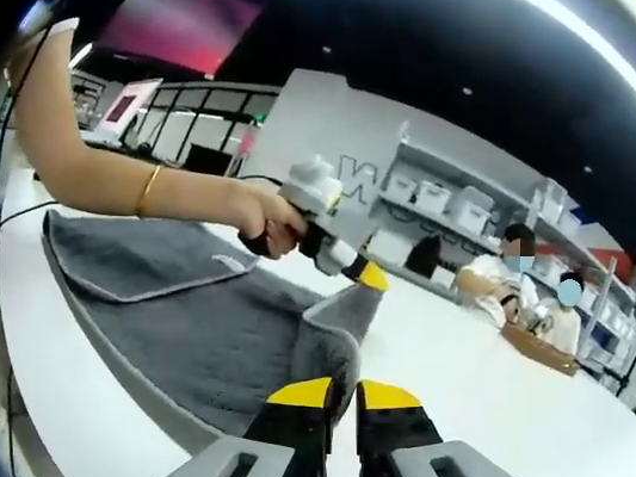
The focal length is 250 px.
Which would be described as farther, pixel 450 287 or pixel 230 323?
pixel 450 287

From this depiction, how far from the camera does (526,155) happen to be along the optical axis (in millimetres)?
2215

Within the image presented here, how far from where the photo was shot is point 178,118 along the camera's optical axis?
4053 mm

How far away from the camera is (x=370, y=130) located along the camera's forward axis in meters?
2.782

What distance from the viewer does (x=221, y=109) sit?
12.542 ft

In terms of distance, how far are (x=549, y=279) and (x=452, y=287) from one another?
114.7 centimetres

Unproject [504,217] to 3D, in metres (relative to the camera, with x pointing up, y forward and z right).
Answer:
(0.303, 2.334, 2.124)

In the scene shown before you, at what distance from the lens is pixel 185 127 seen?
13.130 feet

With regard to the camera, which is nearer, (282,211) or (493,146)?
(282,211)

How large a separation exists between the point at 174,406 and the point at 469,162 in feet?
10.488

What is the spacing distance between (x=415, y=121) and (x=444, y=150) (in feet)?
1.646

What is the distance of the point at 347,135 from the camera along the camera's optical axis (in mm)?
2833

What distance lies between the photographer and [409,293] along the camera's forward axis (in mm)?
801

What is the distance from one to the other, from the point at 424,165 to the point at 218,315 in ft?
8.581

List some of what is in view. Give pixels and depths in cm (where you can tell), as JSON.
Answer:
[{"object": "dark grey towel", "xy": [197, 314], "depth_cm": 21.9}, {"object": "white table", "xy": [501, 397], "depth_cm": 25.2}, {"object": "gold bracelet", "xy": [149, 191]}]

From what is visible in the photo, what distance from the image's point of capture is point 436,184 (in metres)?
2.522

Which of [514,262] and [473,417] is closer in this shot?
[473,417]

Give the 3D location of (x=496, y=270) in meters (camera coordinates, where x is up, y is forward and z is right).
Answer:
(-0.154, 1.152, 1.000)
